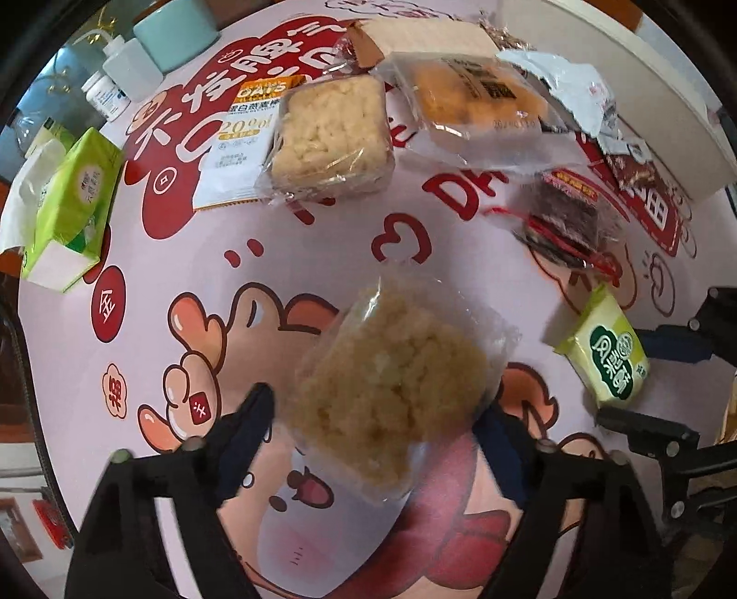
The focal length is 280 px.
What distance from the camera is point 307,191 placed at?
132 mm

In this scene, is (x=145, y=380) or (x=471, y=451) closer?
(x=471, y=451)

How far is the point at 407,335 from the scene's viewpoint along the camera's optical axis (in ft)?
0.32

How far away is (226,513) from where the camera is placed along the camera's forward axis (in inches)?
4.56

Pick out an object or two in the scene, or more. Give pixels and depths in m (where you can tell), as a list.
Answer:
- green tissue box [69,216]
- oat bar pack [240,147]: 0.136 m
- teal cup [177,23]
- clear-wrapped rice crisp cake [392,382]

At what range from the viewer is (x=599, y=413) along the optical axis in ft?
0.35

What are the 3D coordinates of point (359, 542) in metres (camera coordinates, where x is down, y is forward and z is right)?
(0.116, 0.108, -0.004)

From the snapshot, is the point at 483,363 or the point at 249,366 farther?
the point at 249,366

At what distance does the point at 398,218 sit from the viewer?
138 millimetres

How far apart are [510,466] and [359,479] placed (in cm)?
5.4

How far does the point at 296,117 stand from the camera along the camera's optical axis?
0.13m

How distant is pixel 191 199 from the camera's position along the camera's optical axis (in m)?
0.16

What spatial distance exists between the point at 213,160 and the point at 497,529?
26.2cm

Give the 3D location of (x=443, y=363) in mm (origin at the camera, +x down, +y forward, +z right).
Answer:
(18, 94, 27)

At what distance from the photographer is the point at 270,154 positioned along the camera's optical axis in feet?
0.41

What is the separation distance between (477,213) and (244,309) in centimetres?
13.2

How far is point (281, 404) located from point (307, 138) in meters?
0.13

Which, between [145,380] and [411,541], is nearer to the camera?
[411,541]
